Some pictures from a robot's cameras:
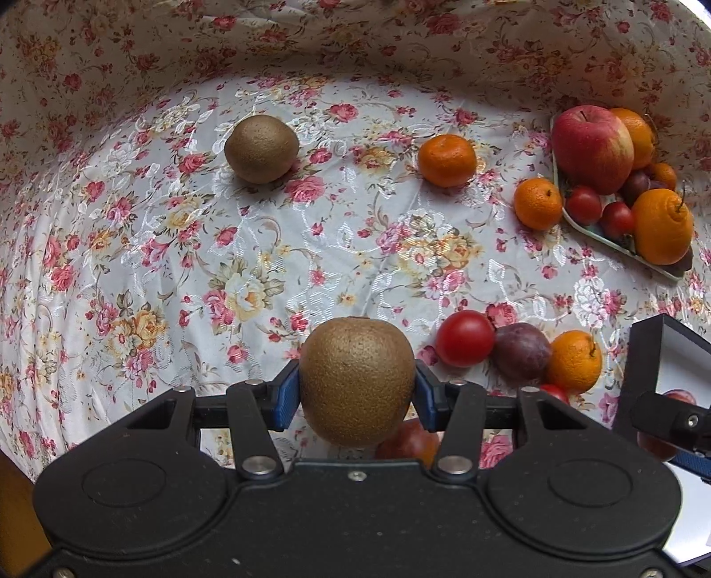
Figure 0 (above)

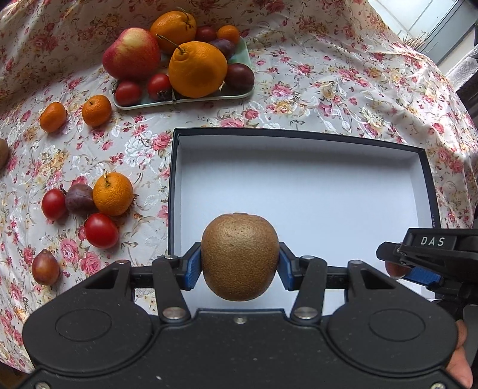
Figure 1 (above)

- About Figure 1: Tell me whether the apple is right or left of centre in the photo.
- Left.
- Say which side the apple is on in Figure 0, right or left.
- Right.
